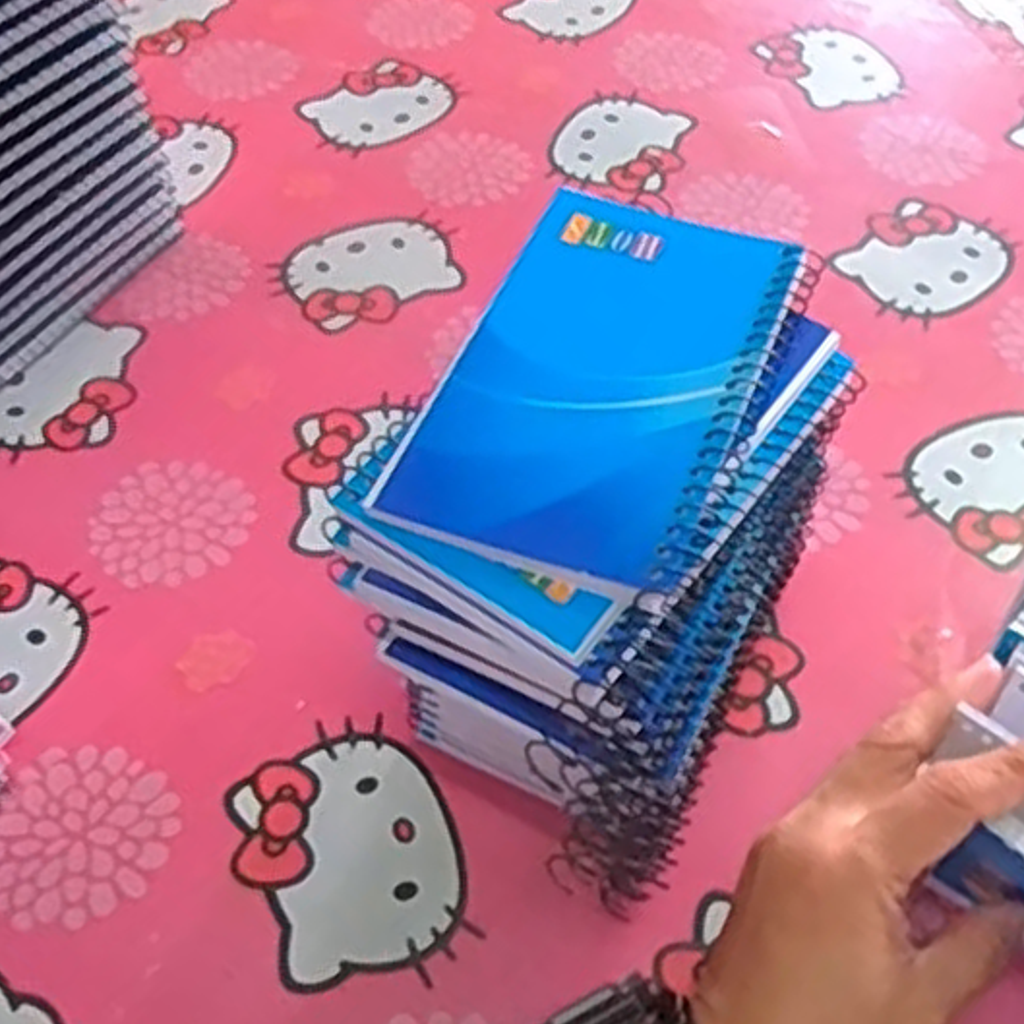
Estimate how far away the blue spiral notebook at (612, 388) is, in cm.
33.6
